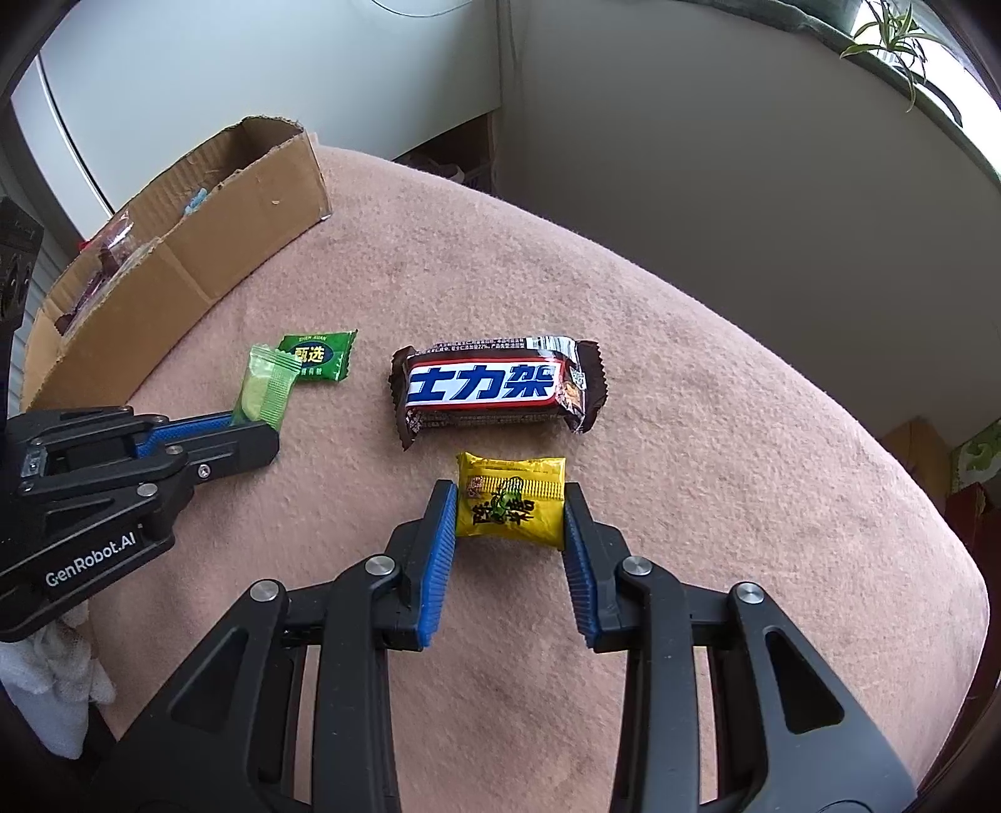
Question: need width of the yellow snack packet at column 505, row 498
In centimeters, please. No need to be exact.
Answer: Around 3cm

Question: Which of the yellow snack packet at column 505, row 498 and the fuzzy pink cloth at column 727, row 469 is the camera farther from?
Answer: The fuzzy pink cloth

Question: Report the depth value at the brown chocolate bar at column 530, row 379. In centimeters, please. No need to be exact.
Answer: Around 13cm

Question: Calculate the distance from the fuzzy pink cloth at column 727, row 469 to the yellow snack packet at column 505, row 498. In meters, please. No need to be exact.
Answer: Around 0.09m

